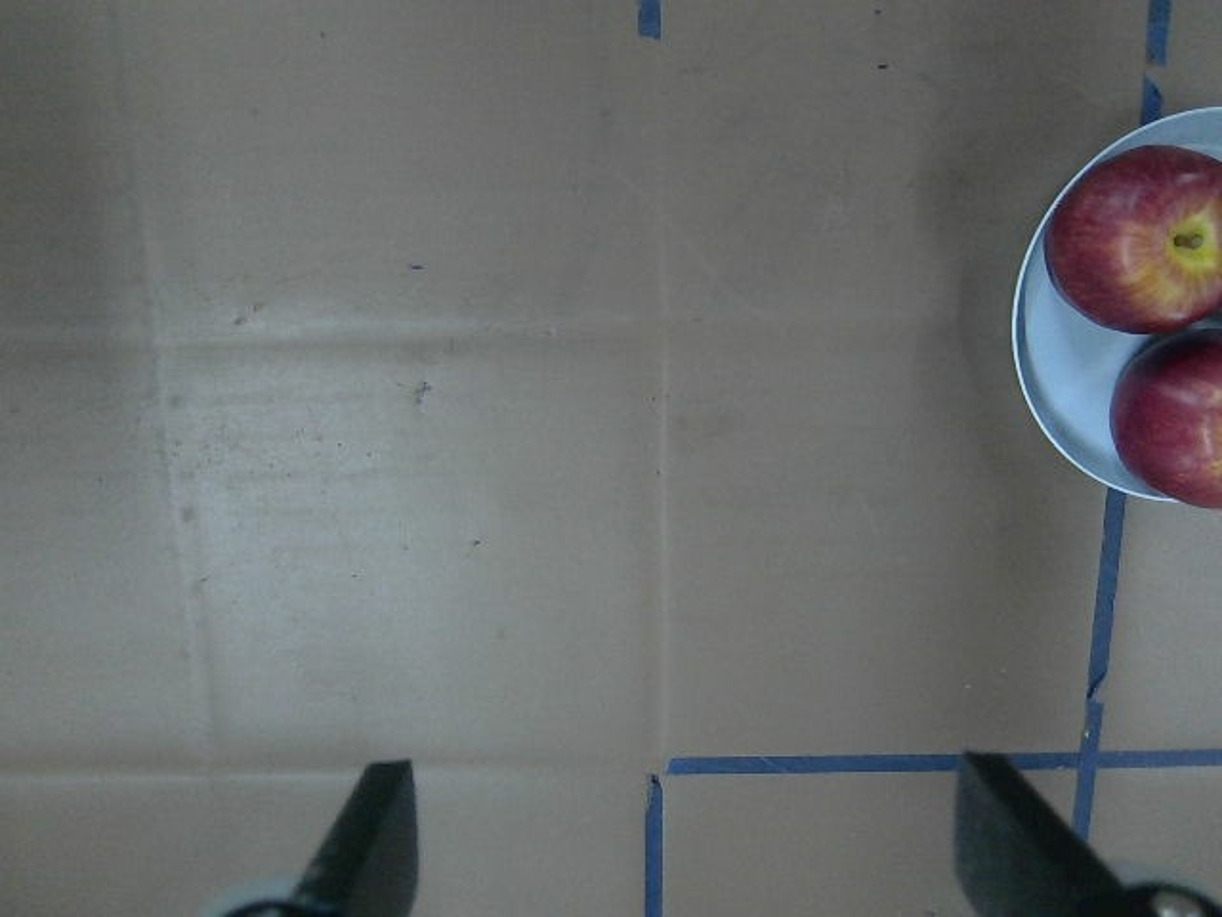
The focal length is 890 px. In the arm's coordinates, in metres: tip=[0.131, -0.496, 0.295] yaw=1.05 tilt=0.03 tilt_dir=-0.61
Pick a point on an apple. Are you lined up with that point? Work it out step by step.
Apple: pixel (1135, 230)
Where the gripper would land: (644, 496)
Offset right in the image ≈ 0.201 m
Offset up in the image ≈ 0.119 m
Image right, in the arm's axes = (cos(yaw), sin(yaw)) = (cos(1.05), sin(1.05)) = (0.498, 0.867)
Image up, in the arm's axes = (-sin(yaw), cos(yaw)) = (-0.867, 0.498)
Move = offset right × image right + offset up × image up = 0.201 × (0.498, 0.867) + 0.119 × (-0.867, 0.498) = (-0.003, 0.234) m
New position = tip + move = (0.131, -0.496) + (-0.003, 0.234) = (0.128, -0.262) m
Length of the move = √((-0.003)² + 0.234²) = 0.234 m
Lined up (within 0.02 m)? 0.234 ≥ 0.02, so no
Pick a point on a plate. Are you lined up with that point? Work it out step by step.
Plate: pixel (1072, 358)
Where the gripper would land: (644, 496)
Offset right in the image ≈ 0.209 m
Offset up in the image ≈ 0.066 m
Image right, in the arm's axes = (cos(yaw), sin(yaw)) = (cos(1.05), sin(1.05)) = (0.498, 0.867)
Image up, in the arm's axes = (-sin(yaw), cos(yaw)) = (-0.867, 0.498)
Move = offset right × image right + offset up × image up = 0.209 × (0.498, 0.867) + 0.066 × (-0.867, 0.498) = (0.047, 0.214) m
New position = tip + move = (0.131, -0.496) + (0.047, 0.214) = (0.178, -0.282) m
Length of the move = √(0.047² + 0.214²) = 0.219 m
Lined up (within 0.02 m)? 0.219 ≥ 0.02, so no
